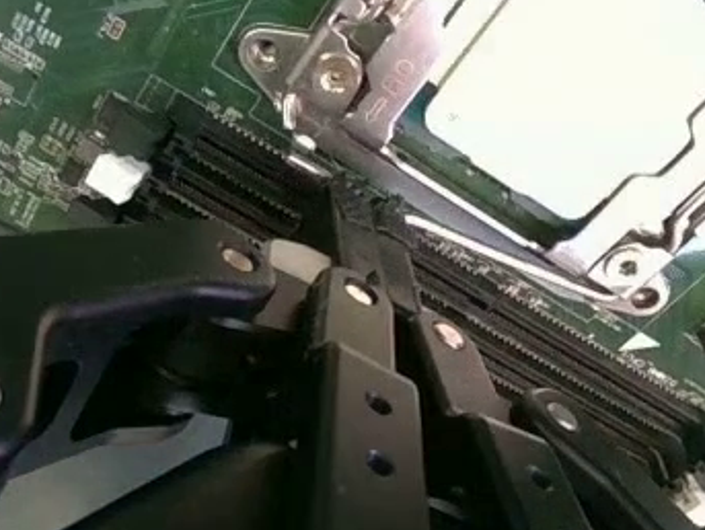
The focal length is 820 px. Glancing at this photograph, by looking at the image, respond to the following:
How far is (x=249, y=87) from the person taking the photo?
15.2cm

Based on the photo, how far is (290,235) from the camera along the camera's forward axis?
16.4cm

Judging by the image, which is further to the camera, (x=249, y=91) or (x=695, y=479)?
(x=695, y=479)

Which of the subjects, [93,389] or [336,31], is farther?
[336,31]

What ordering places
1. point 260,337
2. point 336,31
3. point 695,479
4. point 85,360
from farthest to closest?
point 695,479
point 336,31
point 260,337
point 85,360

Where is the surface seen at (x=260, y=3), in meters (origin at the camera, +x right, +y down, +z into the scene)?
(-0.016, -0.046, 0.143)

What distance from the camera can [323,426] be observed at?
0.278ft

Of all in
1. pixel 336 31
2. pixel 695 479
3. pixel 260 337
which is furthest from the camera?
pixel 695 479

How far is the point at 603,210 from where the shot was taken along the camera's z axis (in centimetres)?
15.7

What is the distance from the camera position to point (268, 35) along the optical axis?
0.475ft

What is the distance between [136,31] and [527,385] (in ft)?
0.368

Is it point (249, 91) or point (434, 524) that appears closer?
point (434, 524)

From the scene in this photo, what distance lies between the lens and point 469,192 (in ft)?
0.529

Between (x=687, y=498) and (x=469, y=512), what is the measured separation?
0.113 m

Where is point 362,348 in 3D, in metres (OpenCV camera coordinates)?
(0.001, 0.011, 0.108)

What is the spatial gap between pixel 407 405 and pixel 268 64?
0.256 feet

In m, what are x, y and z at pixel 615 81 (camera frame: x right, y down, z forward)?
(0.044, -0.031, 0.142)

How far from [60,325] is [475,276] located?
0.106m

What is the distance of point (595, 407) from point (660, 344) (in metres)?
0.020

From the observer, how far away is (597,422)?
19.1 cm

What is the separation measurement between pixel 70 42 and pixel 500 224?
8.8 cm

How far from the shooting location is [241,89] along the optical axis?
0.152 m

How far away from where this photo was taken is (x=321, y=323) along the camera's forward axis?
109 millimetres
